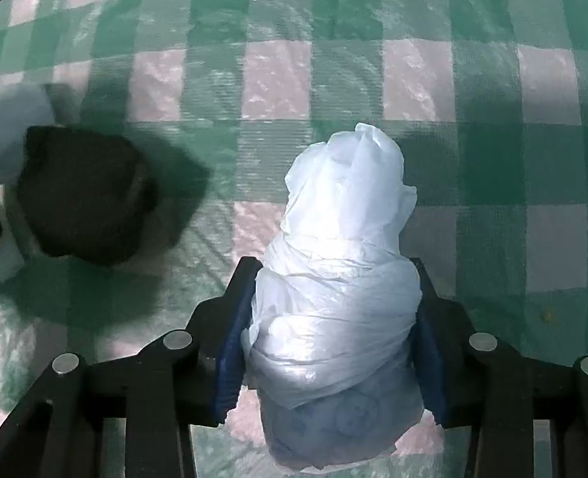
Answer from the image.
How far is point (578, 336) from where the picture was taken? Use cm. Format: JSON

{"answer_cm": 12.7}

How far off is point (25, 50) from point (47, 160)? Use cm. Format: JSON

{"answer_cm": 11.8}

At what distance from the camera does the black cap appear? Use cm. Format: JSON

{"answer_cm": 12.9}

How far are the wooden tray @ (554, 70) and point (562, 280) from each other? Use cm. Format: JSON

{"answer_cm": null}

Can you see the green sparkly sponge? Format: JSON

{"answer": false}

